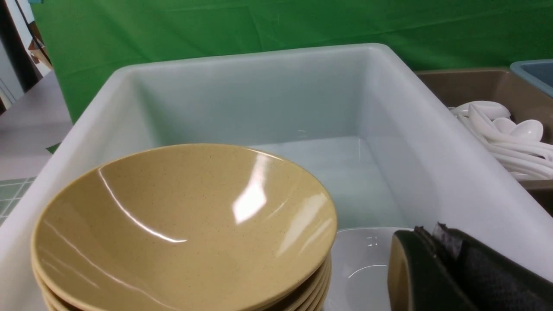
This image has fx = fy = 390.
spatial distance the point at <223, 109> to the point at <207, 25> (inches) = 5.2
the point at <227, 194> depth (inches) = 15.6
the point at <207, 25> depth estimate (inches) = 24.0
